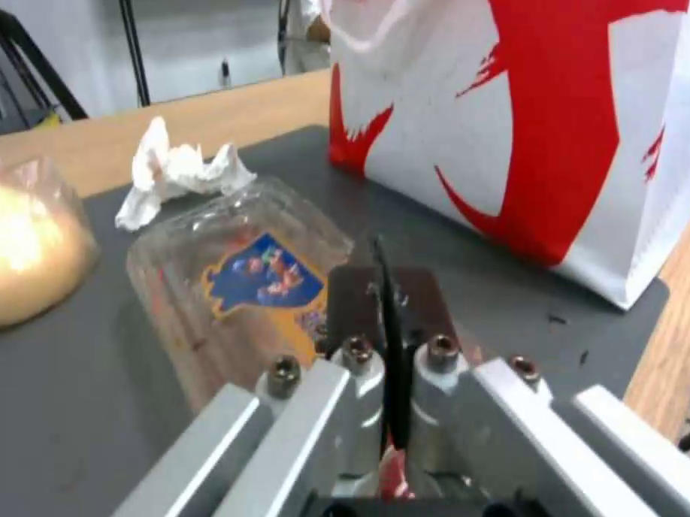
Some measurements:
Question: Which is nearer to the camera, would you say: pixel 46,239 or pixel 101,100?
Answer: Pixel 46,239 is in front.

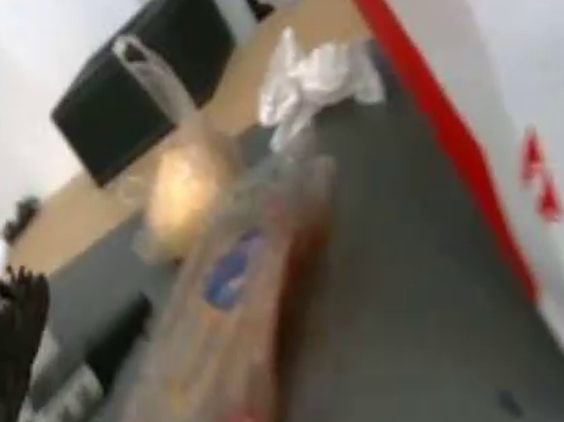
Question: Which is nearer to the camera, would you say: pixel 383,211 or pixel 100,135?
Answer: Pixel 383,211 is in front.

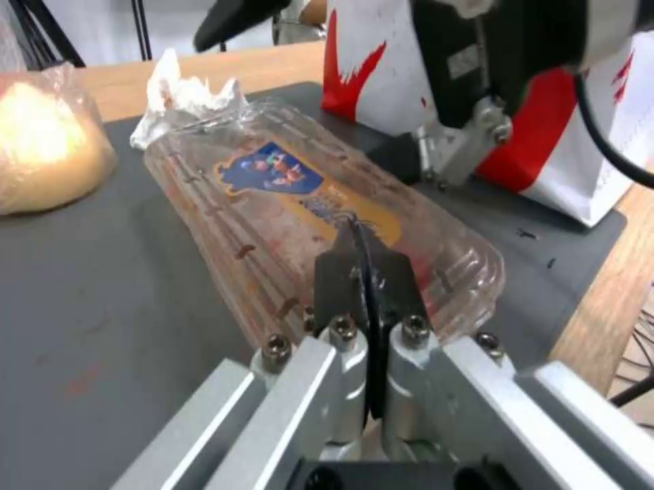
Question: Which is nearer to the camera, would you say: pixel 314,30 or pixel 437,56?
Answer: Pixel 437,56 is in front.

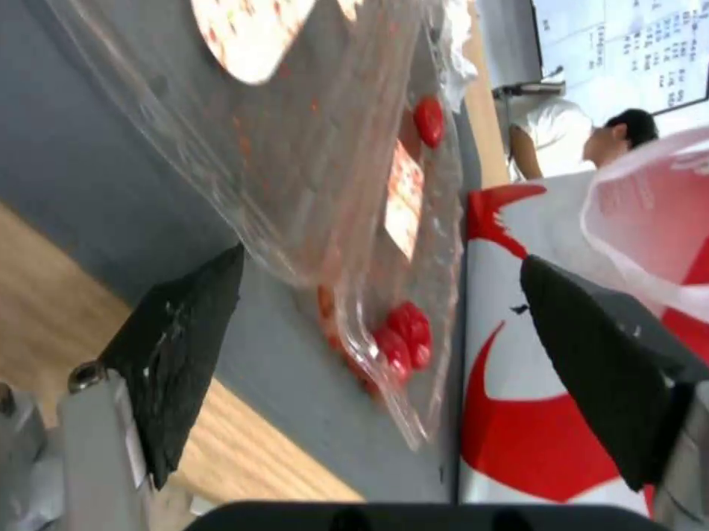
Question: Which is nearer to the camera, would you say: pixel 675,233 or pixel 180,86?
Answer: Pixel 180,86 is in front.

